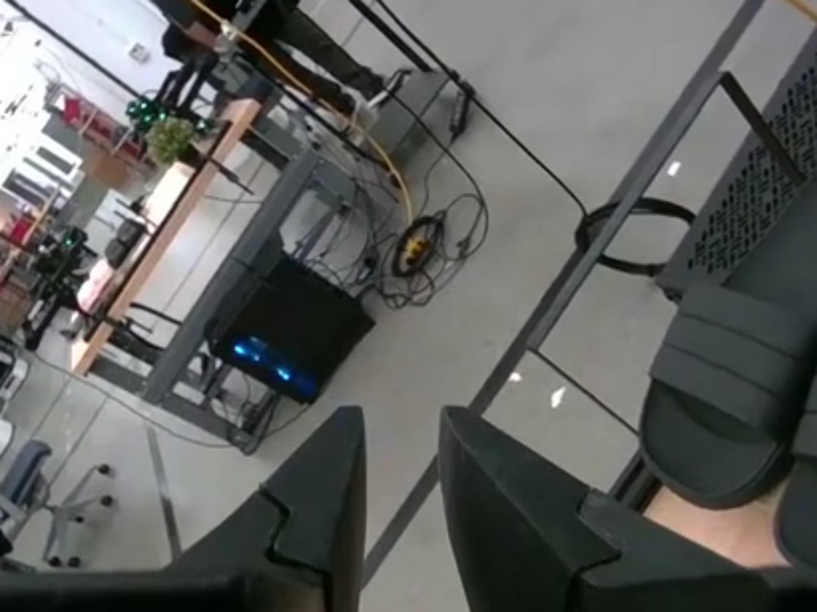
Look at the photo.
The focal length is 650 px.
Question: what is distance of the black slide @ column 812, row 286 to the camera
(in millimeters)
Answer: 376 mm

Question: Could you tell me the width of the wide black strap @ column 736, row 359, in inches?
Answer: 3.3 in

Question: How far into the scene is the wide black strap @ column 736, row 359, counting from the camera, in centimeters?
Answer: 36.3 cm

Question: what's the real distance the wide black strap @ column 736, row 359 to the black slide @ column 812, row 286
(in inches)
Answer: 2.7 in

